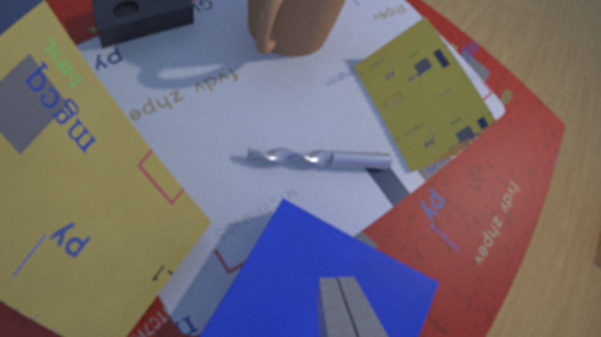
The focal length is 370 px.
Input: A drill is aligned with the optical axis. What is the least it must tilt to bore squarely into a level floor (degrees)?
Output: 28
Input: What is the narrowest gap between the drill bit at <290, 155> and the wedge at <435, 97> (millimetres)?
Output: 16
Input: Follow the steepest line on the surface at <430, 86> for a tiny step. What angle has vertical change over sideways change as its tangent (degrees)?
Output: 47
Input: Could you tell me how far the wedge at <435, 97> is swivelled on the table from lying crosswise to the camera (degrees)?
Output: 68
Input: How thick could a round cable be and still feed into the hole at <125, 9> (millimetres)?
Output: 23
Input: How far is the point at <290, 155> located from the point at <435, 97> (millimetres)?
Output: 126
